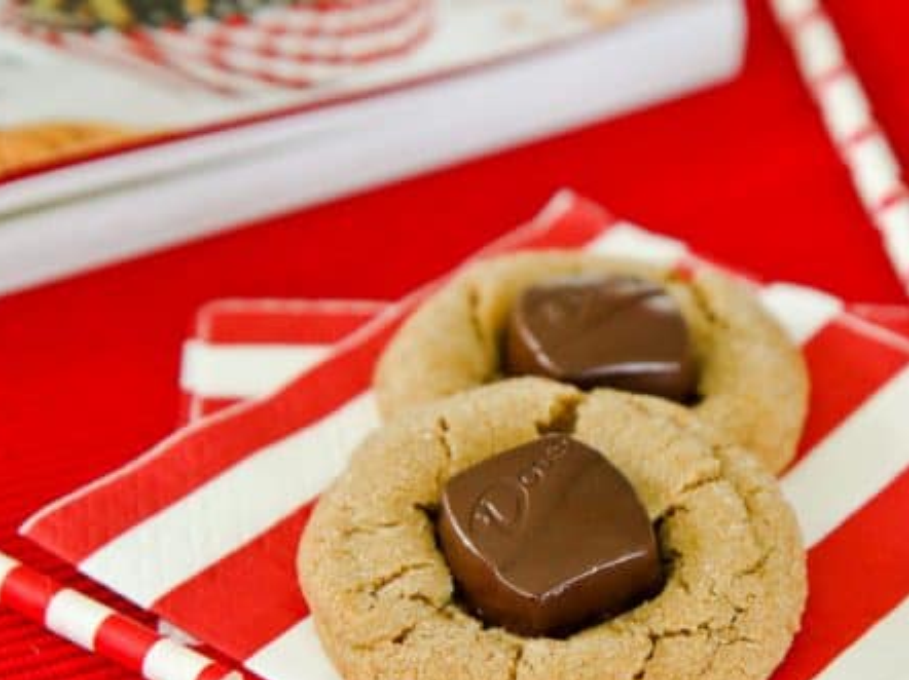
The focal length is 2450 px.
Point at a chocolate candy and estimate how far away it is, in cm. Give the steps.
Pixel: (548, 539)
Opposite edges: (439, 510), (661, 568)
Apparent span = sqrt((661 - 439)^2 + (568 - 510)^2) = 229 px
True span ≈ 2.9 cm
Depth = focal length * true span / apparent span = 2450 * 2.9 / 229 = 31.0 cm
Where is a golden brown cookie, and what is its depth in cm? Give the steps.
Pixel: (595, 662)
Opposite edges: (299, 572), (805, 584)
Apparent span = sqrt((805 - 299)^2 + (584 - 572)^2) = 506 px
True span ≈ 6.4 cm
Depth = focal length * true span / apparent span = 2450 * 6.4 / 506 = 31.0 cm
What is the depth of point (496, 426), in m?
0.33
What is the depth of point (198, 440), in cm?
34.7
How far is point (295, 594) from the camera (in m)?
0.33
